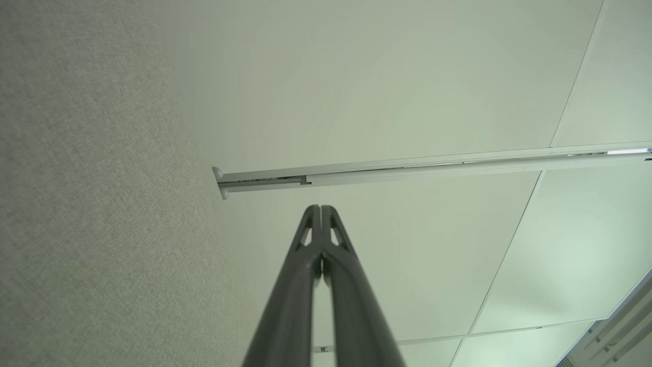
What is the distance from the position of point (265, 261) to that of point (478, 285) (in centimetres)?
76.6

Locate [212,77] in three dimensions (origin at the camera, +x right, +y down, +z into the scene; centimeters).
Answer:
(-25.7, -23.2, 57.5)

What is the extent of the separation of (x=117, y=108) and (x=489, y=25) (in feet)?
2.146

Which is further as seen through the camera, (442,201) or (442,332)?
(442,332)

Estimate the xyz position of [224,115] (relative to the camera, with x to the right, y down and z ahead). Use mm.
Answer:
(-247, -153, 619)

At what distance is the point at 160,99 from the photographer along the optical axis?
0.258 meters

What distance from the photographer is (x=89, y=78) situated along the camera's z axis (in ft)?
0.566

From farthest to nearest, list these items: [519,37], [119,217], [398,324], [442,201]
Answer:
[398,324], [442,201], [519,37], [119,217]

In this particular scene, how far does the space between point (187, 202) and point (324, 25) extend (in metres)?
0.453

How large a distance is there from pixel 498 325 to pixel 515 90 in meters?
0.971

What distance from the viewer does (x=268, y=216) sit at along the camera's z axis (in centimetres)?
76.4

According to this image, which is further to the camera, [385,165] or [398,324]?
[398,324]

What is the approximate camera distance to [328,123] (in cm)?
62.7

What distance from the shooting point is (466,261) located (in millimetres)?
827

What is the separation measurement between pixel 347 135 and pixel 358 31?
0.233 metres

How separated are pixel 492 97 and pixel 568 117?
0.213 m

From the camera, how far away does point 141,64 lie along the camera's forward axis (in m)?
0.234

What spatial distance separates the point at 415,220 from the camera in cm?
75.0

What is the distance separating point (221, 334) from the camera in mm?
328

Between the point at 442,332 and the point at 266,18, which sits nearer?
the point at 266,18

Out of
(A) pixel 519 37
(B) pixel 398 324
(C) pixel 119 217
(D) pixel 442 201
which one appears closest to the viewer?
(C) pixel 119 217

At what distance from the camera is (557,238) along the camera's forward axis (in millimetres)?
784

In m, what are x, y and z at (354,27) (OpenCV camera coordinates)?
(0.064, -0.318, 0.524)
